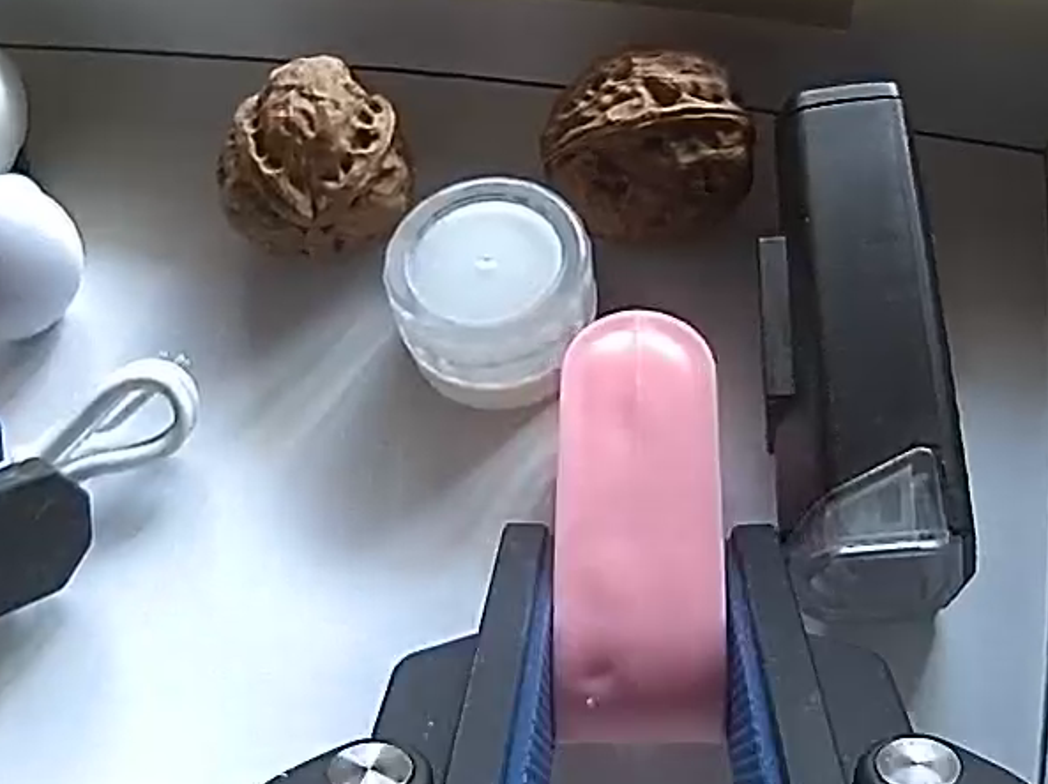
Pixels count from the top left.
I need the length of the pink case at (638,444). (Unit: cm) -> 4.7
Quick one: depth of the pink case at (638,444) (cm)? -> 11.5
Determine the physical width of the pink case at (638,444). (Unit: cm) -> 1.7
